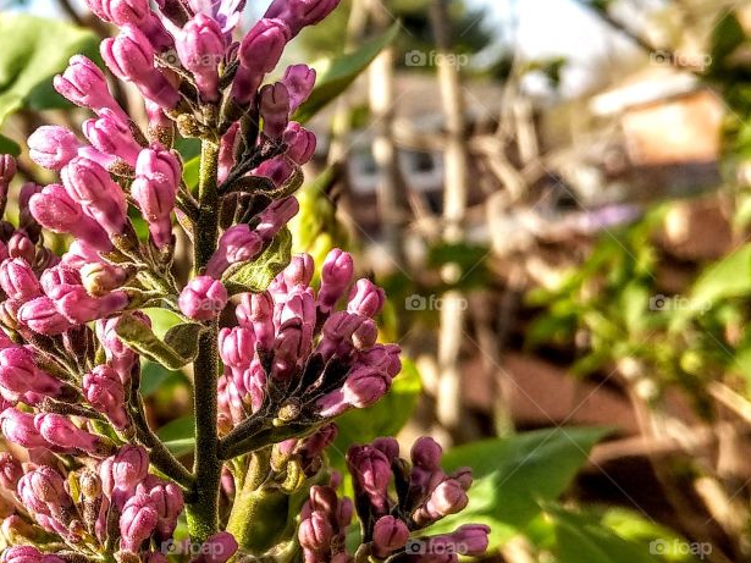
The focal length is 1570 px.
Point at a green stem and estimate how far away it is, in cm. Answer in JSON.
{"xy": [205, 362], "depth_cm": 18.7}
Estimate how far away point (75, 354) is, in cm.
19.5
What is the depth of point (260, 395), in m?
0.192
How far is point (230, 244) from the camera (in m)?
0.182
